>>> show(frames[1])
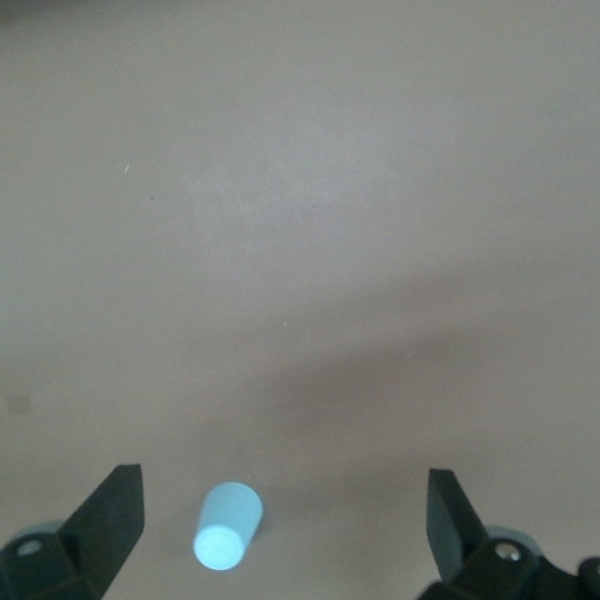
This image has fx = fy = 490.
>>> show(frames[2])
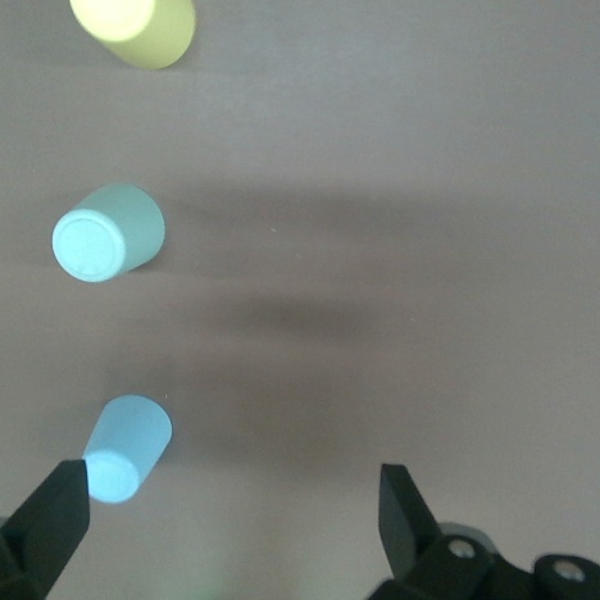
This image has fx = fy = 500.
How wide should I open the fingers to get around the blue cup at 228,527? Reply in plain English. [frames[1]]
6.6 cm wide.

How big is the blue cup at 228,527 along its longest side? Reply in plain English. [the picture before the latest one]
It comes to about 10.2 cm.

